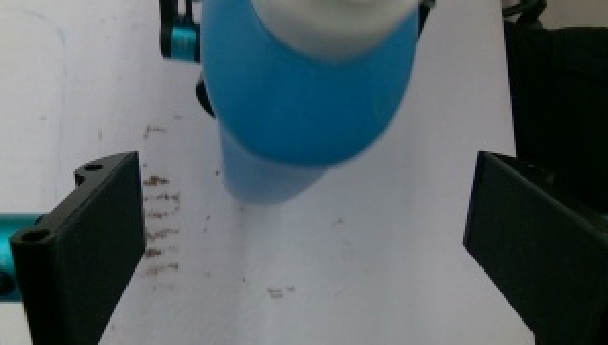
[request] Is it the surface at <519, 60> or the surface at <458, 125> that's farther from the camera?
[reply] The surface at <519, 60>
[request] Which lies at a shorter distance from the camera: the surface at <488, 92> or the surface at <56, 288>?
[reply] The surface at <56, 288>
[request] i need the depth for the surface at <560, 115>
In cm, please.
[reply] 41.9 cm
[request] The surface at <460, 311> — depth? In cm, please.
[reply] 29.0 cm
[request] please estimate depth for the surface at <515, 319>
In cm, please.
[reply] 29.3 cm
